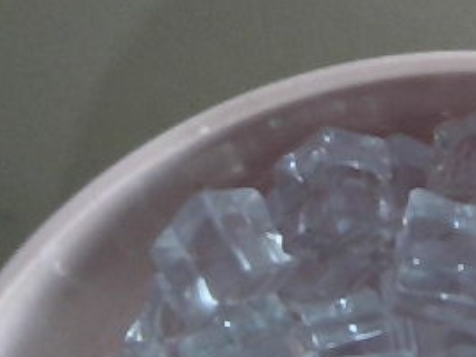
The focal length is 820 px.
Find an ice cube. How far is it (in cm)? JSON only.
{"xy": [218, 256], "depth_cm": 18.5}
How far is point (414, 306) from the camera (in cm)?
17.8
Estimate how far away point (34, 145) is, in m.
0.23
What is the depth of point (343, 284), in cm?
18.4
